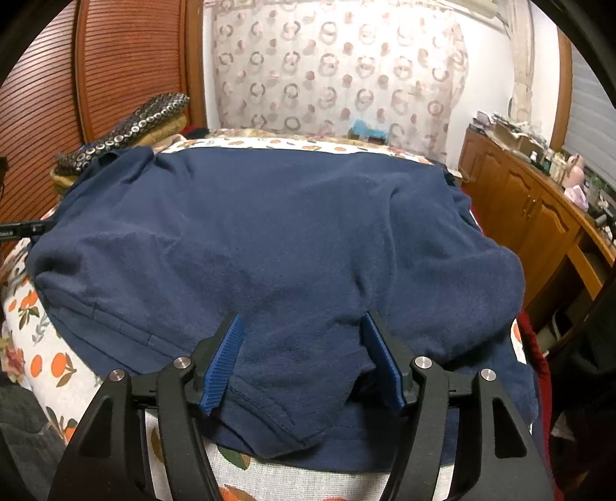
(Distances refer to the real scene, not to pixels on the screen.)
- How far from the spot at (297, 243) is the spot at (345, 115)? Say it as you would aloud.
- two hundred four centimetres
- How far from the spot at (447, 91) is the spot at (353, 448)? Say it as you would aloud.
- two hundred twenty-four centimetres
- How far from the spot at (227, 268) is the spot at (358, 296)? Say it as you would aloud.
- eight centimetres
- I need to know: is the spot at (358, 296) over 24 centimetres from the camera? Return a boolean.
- false
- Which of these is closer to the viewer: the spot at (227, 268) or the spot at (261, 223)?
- the spot at (227, 268)
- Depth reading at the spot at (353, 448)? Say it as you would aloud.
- seven centimetres
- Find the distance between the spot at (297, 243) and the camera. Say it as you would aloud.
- sixteen centimetres
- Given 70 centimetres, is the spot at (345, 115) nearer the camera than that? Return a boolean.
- false
